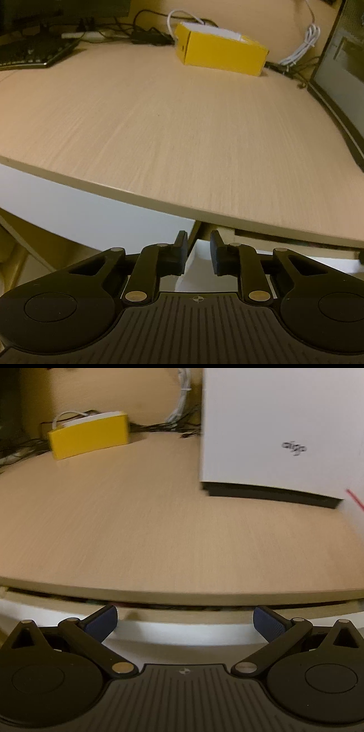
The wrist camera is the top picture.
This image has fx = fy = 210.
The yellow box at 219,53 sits 39.1 centimeters from the camera.
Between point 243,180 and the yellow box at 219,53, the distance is 33.5 centimeters.
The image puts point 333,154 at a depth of 27.5 centimeters.
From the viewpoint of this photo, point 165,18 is 49.8 centimeters away.
